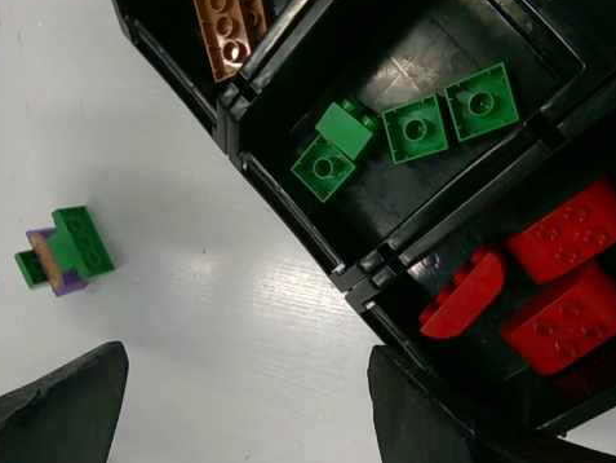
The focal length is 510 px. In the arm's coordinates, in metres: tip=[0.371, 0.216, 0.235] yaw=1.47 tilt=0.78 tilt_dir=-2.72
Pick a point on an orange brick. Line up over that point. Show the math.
Orange brick: at (229, 23)
Going straight down, the gripper lands at: (371, 277)
Offset right in the picture ~ -0.113 m
Offset up in the picture ~ 0.149 m
Picture right, in the arm's axes = (cos(yaw), sin(yaw)) = (cos(1.47), sin(1.47)) = (0.101, 0.995)
Picture up, in the arm's axes = (-sin(yaw), cos(yaw)) = (-0.995, 0.101)
Move = offset right * picture right + offset up * picture up = -0.113 * (0.101, 0.995) + 0.149 * (-0.995, 0.101) = (-0.160, -0.097) m
Target = tip + move = (0.371, 0.216) + (-0.160, -0.097) = (0.211, 0.119) m
Length of the move = sqrt((-0.160)**2 + (-0.097)**2) = 0.187 m
Lined up to begin with (within 0.02 m)? 0.187 >= 0.02, so no
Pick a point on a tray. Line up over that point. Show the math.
Tray: at (286, 204)
Going straight down, the gripper lands at: (371, 277)
Offset right in the picture ~ -0.068 m
Offset up in the picture ~ 0.034 m
Picture right, in the arm's axes = (cos(yaw), sin(yaw)) = (cos(1.47), sin(1.47)) = (0.101, 0.995)
Picture up, in the arm's axes = (-sin(yaw), cos(yaw)) = (-0.995, 0.101)
Move = offset right * picture right + offset up * picture up = -0.068 * (0.101, 0.995) + 0.034 * (-0.995, 0.101) = (-0.041, -0.064) m
Target = tip + move = (0.371, 0.216) + (-0.041, -0.064) = (0.330, 0.152) m
Length of the move = sqrt((-0.041)**2 + (-0.064)**2) = 0.076 m
Lined up to begin with (within 0.02 m)? 0.076 >= 0.02, so no
